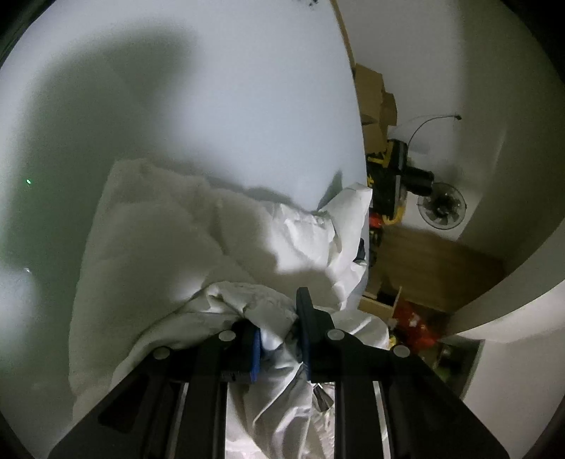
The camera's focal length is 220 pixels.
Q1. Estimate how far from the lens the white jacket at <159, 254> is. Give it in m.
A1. Roughly 0.081 meters.

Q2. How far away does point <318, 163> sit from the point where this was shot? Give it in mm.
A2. Somewhere near 245 millimeters.

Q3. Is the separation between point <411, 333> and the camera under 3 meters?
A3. yes

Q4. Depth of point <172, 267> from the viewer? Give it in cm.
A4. Depth: 8.5 centimeters.

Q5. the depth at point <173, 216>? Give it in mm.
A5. Depth: 87 millimeters.

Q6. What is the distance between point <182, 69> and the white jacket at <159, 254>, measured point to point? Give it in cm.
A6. Roughly 10.3 centimeters in a straight line.

